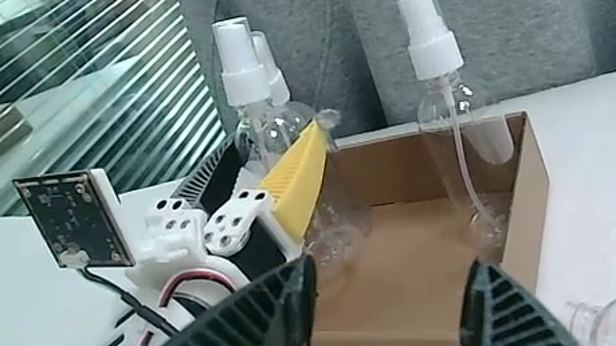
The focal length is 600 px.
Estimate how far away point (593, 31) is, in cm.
48.2
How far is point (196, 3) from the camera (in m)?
0.521
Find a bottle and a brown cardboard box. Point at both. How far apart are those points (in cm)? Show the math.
Bottle: at (465, 137), depth: about 32.1 cm
Brown cardboard box: at (384, 343), depth: about 25.6 cm
Difference in the image plane: about 10.3 cm
Depth difference = 32.1 - 25.6 = 6.5 cm
Total distance = sqrt(difference in the image plane^2 + depth difference^2) = sqrt(10.3^2 + 6.5^2) = 12.2 cm
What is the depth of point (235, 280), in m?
0.256
